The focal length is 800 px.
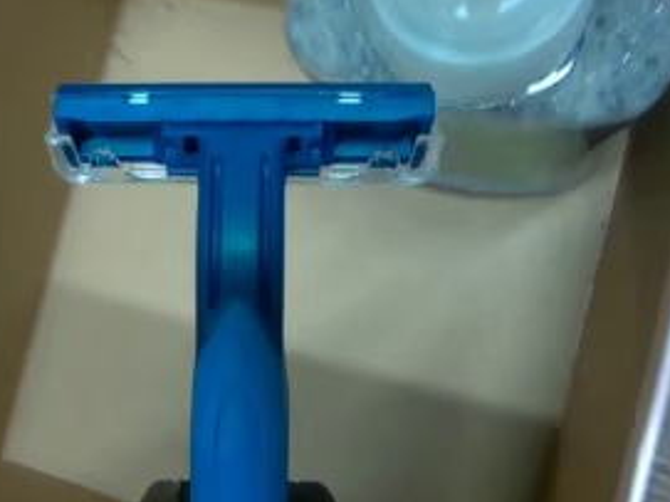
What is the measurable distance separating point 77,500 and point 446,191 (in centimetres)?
15.9

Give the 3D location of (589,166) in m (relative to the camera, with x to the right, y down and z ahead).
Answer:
(0.079, -0.027, 0.263)

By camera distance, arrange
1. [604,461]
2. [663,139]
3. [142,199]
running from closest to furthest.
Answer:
1. [604,461]
2. [663,139]
3. [142,199]

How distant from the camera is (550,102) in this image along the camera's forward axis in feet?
0.555

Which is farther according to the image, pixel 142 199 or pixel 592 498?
pixel 142 199

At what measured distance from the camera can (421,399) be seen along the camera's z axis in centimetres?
26.4

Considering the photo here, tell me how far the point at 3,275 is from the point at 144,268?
4.9cm

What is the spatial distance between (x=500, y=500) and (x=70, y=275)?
0.540ft

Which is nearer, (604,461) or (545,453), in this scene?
(604,461)

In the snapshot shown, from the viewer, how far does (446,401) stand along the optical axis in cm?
26.3

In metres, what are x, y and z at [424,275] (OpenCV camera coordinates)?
(0.028, 0.008, 0.267)

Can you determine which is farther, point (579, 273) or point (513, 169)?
point (579, 273)

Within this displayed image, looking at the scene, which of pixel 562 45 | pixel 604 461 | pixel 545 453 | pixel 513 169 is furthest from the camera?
pixel 545 453

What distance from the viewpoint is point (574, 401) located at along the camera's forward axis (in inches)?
9.59

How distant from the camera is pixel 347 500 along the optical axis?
0.264 m

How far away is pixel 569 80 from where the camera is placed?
16.5 centimetres

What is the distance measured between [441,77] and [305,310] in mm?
128

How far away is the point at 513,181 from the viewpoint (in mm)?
238

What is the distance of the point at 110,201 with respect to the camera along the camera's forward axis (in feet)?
0.936

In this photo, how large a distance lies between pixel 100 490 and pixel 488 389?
0.137 m

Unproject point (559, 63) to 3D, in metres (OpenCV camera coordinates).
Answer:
(0.043, -0.037, 0.161)

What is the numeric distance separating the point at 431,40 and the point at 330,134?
0.183 feet

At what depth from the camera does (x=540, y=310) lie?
10.31 inches
